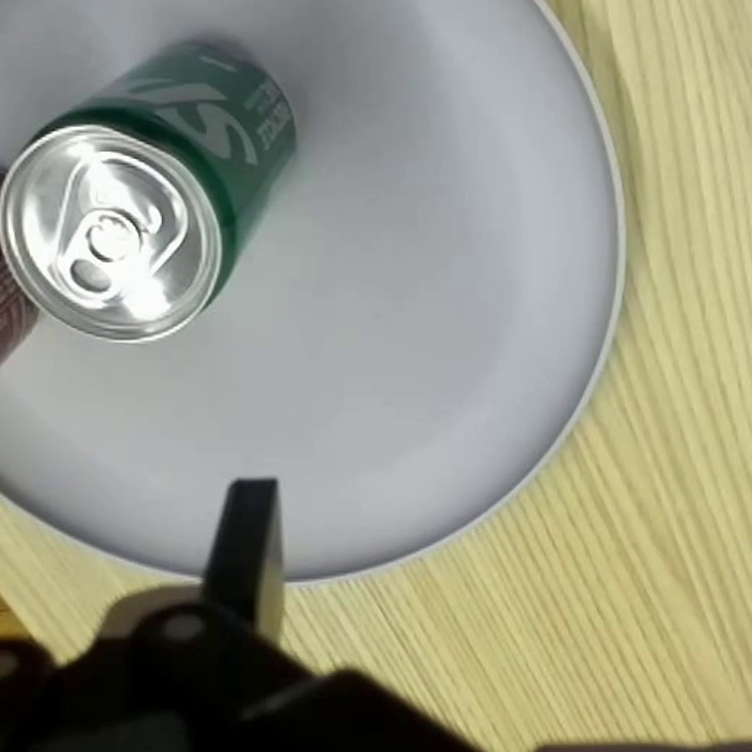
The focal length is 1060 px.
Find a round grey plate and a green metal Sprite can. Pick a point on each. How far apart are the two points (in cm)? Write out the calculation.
Round grey plate: pixel (381, 372), depth ≈ 38.0 cm
Green metal Sprite can: pixel (142, 178), depth ≈ 24.4 cm
Difference across the image ≈ 7.0 cm
Depth difference = 38.0 - 24.4 = 13.6 cm
Total distance = √(difference across the image² + depth difference²) = √(7.0² + 13.6²) = 15.3 cm
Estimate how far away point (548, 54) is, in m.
0.316
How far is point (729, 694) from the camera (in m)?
0.440
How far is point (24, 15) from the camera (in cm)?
33.1
